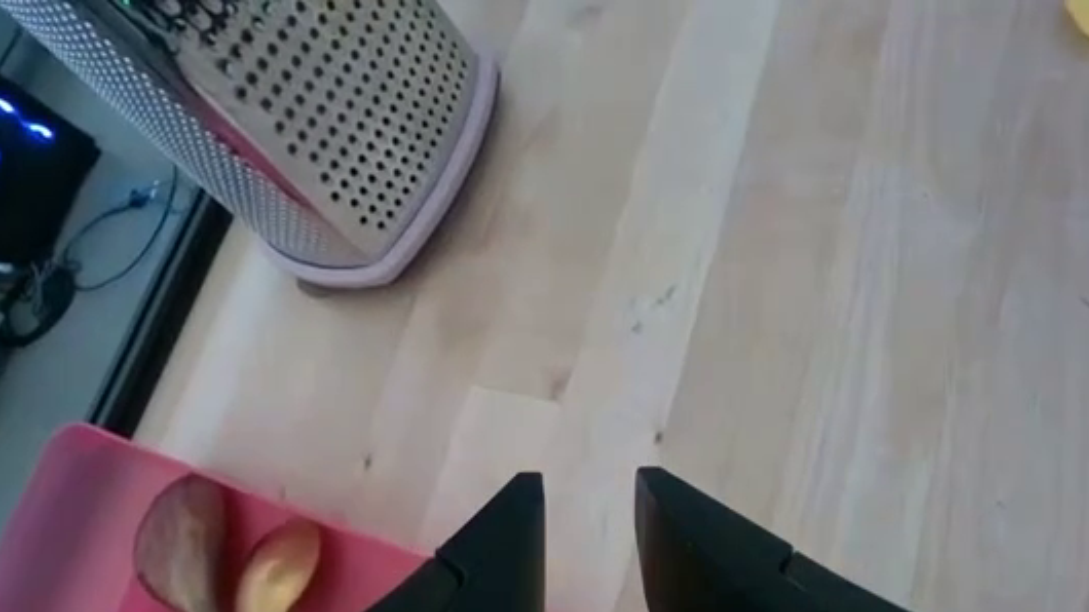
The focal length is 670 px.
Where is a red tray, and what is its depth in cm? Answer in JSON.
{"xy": [60, 588], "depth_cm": 34.9}
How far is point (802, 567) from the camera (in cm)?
7.1
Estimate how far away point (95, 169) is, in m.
2.277
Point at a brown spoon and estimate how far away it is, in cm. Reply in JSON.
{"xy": [179, 534], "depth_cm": 32.7}
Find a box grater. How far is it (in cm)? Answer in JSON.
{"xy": [313, 101], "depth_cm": 27.1}
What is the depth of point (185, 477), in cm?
34.6
